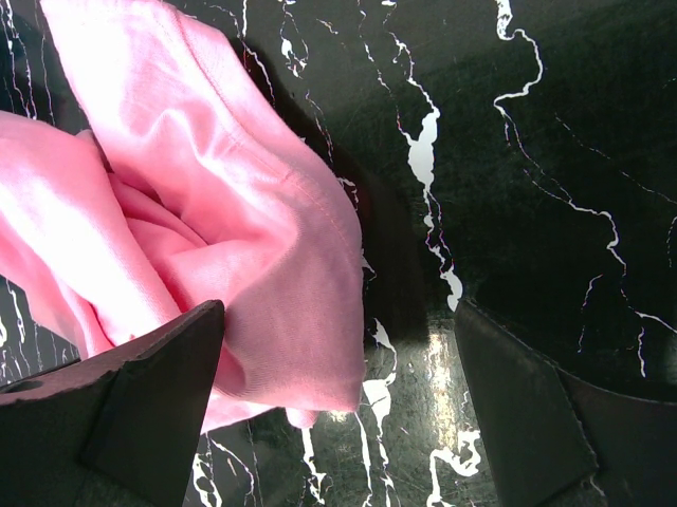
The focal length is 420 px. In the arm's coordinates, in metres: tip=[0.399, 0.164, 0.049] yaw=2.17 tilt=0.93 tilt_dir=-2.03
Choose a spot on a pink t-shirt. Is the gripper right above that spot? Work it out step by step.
Pink t-shirt: pixel (243, 232)
Spot straight below the gripper: (337, 311)
Gap right in the image ≈ -0.043 m
Gap up in the image ≈ 0.028 m
Image right, in the arm's axes = (cos(yaw), sin(yaw)) = (cos(2.17), sin(2.17)) = (-0.564, 0.826)
Image up, in the arm's axes = (-sin(yaw), cos(yaw)) = (-0.826, -0.564)
Move = gap right * image right + gap up * image up = -0.043 * (-0.564, 0.826) + 0.028 * (-0.826, -0.564) = (0.001, -0.051) m
New position = tip + move = (0.399, 0.164) + (0.001, -0.051) = (0.400, 0.113) m
Length of the move = sqrt(0.001^2 + (-0.051)^2) = 0.051 m
Lined up (within 0.02 m)? 0.051 >= 0.02, so no
